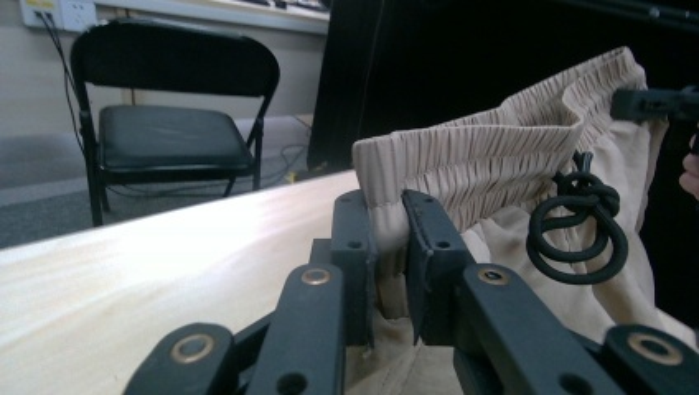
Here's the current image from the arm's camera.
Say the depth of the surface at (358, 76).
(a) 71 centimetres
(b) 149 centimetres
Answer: (b)
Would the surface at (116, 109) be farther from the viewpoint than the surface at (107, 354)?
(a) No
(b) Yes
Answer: (b)
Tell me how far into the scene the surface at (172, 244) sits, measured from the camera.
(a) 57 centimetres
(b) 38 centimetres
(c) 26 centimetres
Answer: (b)
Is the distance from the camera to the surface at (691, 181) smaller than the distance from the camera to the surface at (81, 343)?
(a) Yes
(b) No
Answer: (b)
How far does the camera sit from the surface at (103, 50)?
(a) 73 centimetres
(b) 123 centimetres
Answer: (a)
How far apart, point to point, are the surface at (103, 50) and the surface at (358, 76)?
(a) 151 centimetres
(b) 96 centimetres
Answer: (b)
